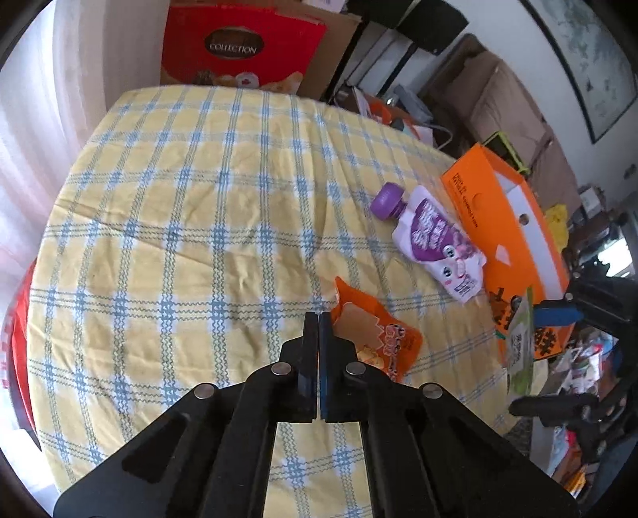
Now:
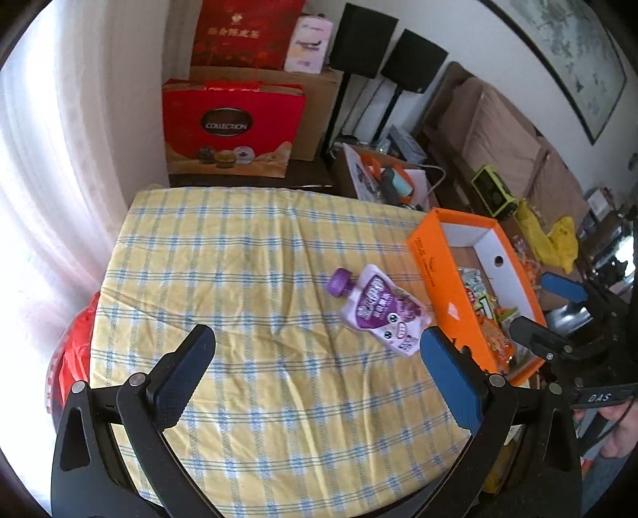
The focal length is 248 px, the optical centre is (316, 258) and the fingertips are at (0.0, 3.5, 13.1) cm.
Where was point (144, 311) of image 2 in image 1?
[106, 223]
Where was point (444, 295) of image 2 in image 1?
[490, 236]
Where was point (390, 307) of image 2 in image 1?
[446, 238]
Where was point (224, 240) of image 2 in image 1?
[233, 136]
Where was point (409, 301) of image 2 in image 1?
[464, 234]
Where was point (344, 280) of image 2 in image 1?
[396, 197]
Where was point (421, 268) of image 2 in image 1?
[460, 207]
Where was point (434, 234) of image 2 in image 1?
[480, 168]
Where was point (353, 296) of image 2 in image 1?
[404, 218]
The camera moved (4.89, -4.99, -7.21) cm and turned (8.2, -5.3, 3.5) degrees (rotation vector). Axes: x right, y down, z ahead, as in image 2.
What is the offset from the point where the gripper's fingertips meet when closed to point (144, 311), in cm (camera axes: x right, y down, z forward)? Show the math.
Match in image 1: (106, 223)
Lens distortion: too large to triangulate
Depth ≈ 20.1 cm
Right of the camera ≈ -17.2 cm
Down from the camera ≈ 5.3 cm
Offset = (right, down, depth) - fingertips = (-17.2, 5.3, 20.1) - (0.0, 3.5, 13.1) = (-17.2, 1.8, 7.0) cm
Between the fingers? no
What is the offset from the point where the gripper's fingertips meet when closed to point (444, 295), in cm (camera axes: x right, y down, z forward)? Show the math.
Match in image 1: (490, 236)
Lens distortion: too large to triangulate
Depth ≈ 27.3 cm
Right of the camera ≈ 15.6 cm
Down from the camera ≈ 4.5 cm
Offset = (right, down, depth) - fingertips = (15.6, 4.5, 27.3) - (0.0, 3.5, 13.1) = (15.6, 1.0, 14.2) cm
Between the fingers? no
